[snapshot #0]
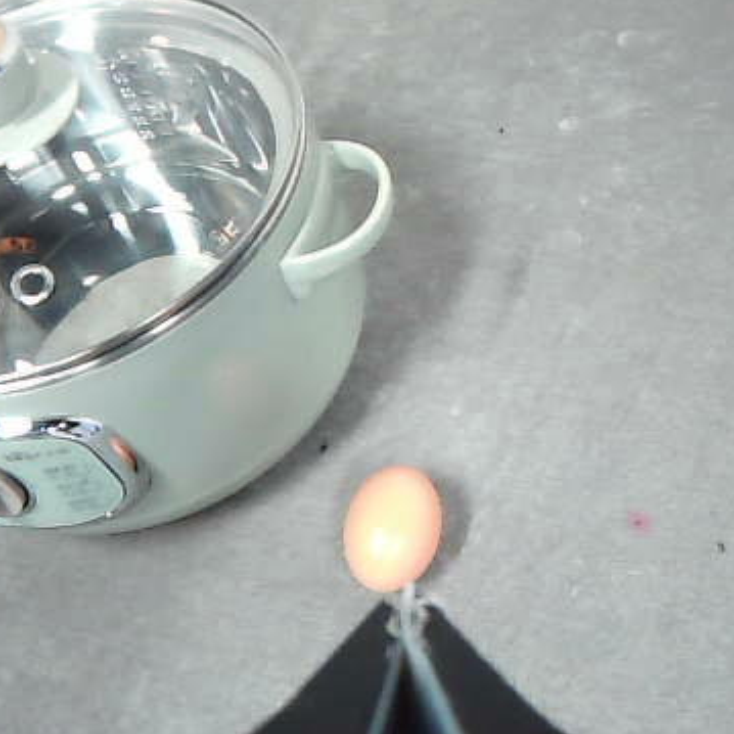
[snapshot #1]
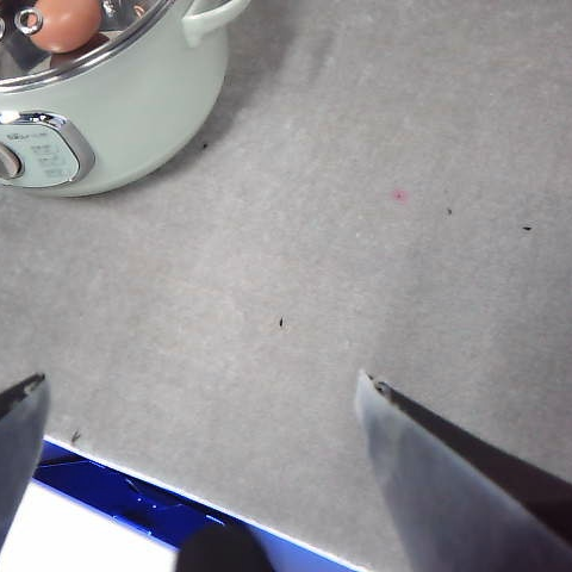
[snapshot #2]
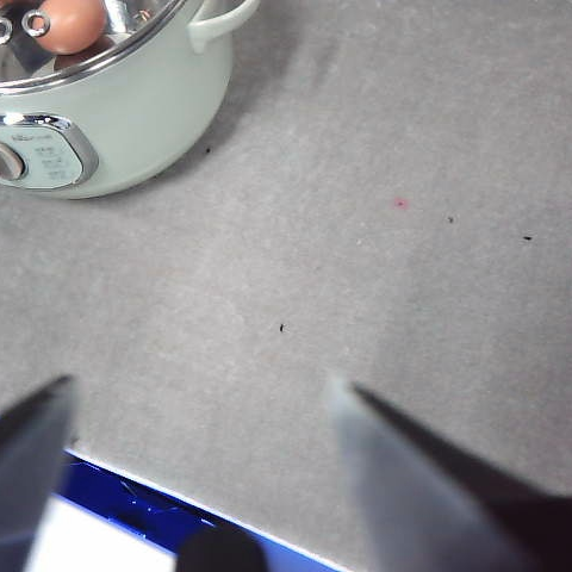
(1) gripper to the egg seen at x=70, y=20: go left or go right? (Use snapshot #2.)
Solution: Left.
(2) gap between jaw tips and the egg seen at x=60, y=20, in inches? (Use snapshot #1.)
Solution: 13.5 inches.
